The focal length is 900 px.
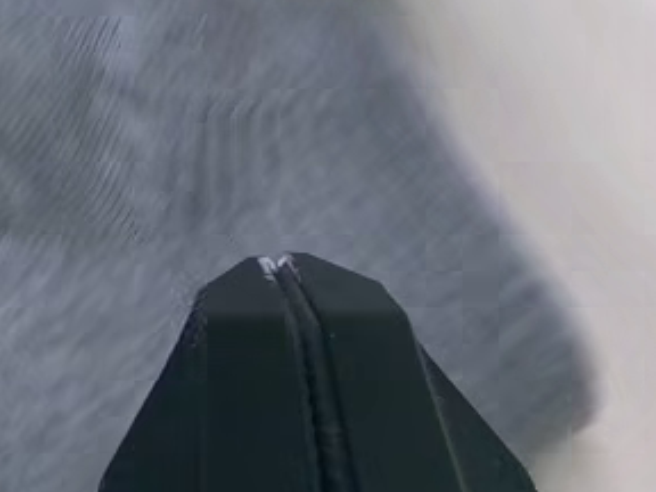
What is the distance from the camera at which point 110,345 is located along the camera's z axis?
110mm

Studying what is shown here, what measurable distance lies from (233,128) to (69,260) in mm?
31

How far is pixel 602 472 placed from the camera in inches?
4.88

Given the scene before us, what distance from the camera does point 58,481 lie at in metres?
0.100

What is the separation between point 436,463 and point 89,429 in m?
0.052

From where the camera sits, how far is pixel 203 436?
0.065 meters

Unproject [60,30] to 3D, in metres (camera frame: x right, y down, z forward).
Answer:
(-0.041, -0.033, 0.132)

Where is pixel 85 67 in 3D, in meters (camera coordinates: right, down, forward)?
(-0.036, -0.027, 0.129)

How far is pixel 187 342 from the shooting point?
0.252 feet

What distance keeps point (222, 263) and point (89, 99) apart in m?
0.032

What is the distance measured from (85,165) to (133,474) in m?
0.065

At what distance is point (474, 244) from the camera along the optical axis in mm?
127

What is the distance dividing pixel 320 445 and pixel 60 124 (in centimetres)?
7.6

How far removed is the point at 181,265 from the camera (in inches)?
4.66

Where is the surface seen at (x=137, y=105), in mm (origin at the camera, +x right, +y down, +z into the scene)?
(-28, -20, 127)

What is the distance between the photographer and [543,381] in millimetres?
121

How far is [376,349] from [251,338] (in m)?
0.010

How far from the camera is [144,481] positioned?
2.61 inches
